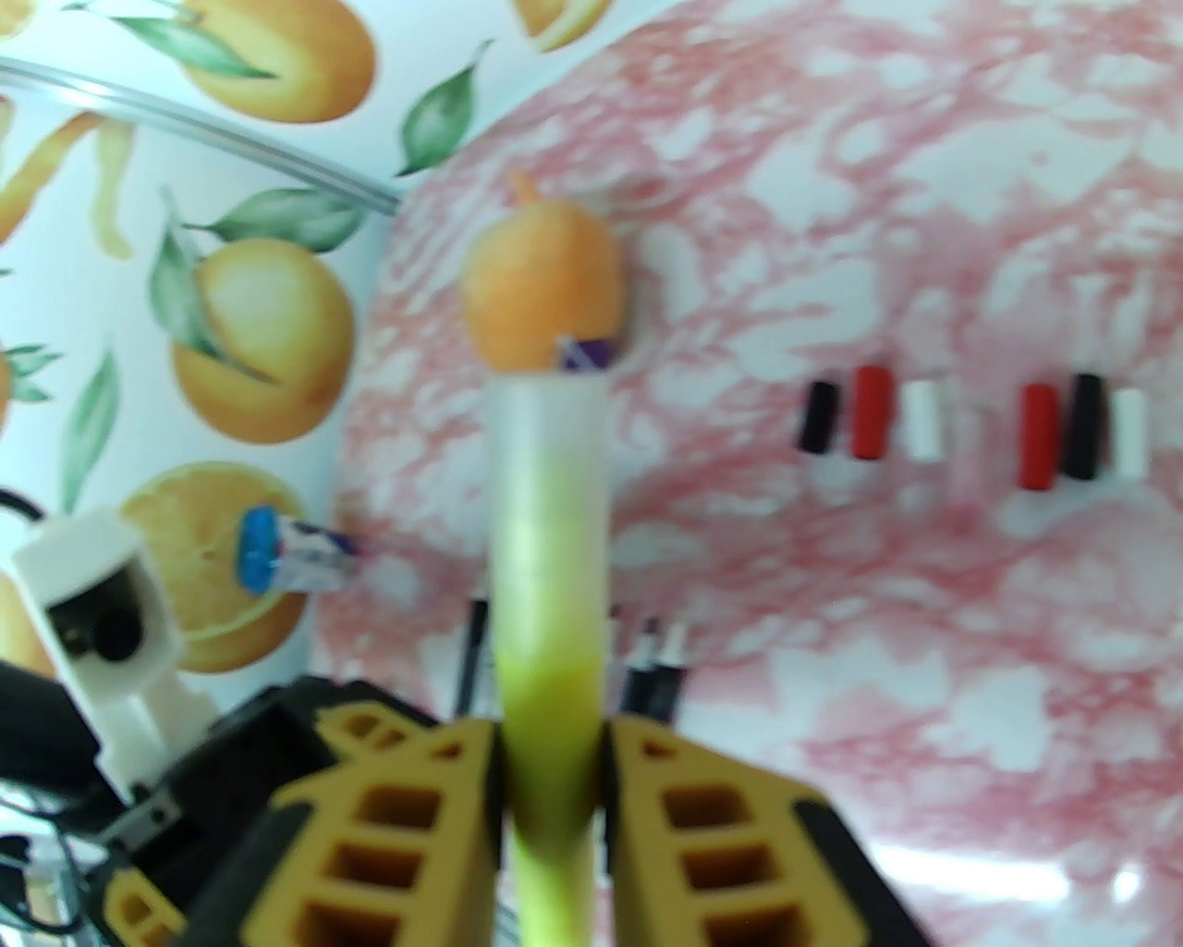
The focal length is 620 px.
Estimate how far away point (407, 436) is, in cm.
57.3
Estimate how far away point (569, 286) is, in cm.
31.1
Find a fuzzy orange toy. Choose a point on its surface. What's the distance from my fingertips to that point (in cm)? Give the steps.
Where the fingertips would meet: pixel (569, 752), depth ≈ 9.0 cm
Fuzzy orange toy: pixel (543, 274), depth ≈ 31.0 cm
Ahead = object depth - fingertip depth = 31.0 - 9.0 = 22.0 cm
Right of the fingertips ≈ -0.8 cm
Down from the fingertips ≈ -13.7 cm
Total distance = sqrt(ahead^2 + right^2 + down^2) = sqrt(22.0^2 + (-0.8)^2 + (-13.7)^2) = 25.9 cm
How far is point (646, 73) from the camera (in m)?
0.418
